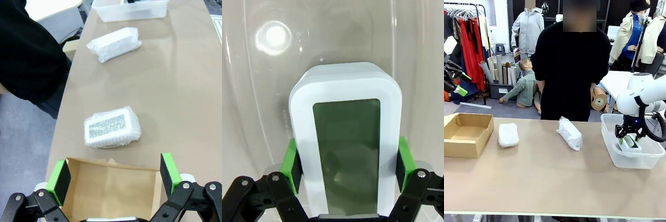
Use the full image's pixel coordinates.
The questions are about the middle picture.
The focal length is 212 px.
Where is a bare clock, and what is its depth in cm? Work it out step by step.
Pixel: (345, 135)
Edges: (295, 139), (397, 138)
Apparent span = sqrt((397 - 295)**2 + (139 - 138)**2) = 102 px
Physical span ~ 6.0 cm
Distance from the camera = focal length * physical span / apparent span = 212 * 6.0 / 102 = 12.5 cm
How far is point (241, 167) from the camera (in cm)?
19.4
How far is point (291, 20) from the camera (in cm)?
14.7
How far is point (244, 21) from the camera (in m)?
0.14
